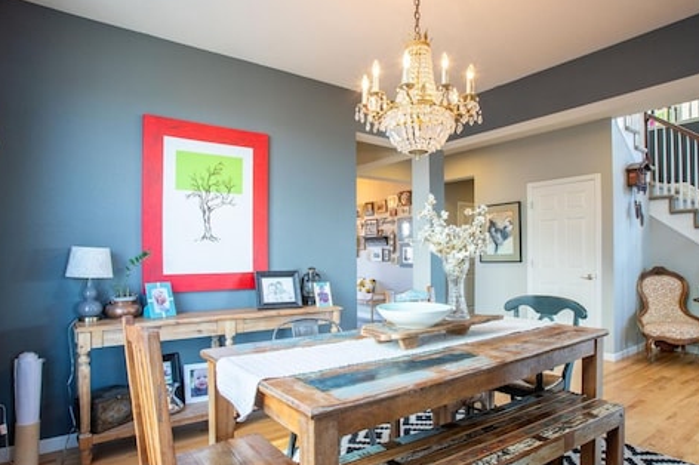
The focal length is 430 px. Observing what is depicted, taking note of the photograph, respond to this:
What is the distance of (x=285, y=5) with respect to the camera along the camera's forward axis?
2.73m

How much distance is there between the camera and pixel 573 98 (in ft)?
11.5

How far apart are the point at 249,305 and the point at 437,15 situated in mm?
2452

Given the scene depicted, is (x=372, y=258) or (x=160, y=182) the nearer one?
(x=160, y=182)

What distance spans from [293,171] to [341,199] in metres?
0.50

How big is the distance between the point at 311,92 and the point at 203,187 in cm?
131

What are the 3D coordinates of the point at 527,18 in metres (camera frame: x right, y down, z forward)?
(1.18, -1.41, 2.86)

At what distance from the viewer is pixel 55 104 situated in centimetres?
278

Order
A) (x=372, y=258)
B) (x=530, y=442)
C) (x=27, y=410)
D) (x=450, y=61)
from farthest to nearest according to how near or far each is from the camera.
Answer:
1. (x=372, y=258)
2. (x=450, y=61)
3. (x=27, y=410)
4. (x=530, y=442)

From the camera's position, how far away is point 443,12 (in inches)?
110

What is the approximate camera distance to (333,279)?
380cm

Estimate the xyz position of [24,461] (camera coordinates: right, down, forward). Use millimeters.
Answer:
(-1795, 1269, 2378)

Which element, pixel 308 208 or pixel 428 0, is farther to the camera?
pixel 308 208

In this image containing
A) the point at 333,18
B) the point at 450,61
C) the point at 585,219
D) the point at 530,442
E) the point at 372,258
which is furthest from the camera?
the point at 372,258

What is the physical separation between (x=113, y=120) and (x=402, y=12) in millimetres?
2021

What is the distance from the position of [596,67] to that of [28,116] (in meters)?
3.98

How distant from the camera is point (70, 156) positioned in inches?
110

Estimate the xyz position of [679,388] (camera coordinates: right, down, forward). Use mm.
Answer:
(2845, 1350, 3557)

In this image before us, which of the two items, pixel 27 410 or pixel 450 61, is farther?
pixel 450 61

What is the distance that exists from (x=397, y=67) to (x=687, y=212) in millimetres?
3974

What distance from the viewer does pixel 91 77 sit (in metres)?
2.90

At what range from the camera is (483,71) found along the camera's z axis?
12.2ft

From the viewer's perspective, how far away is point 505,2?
2.67m
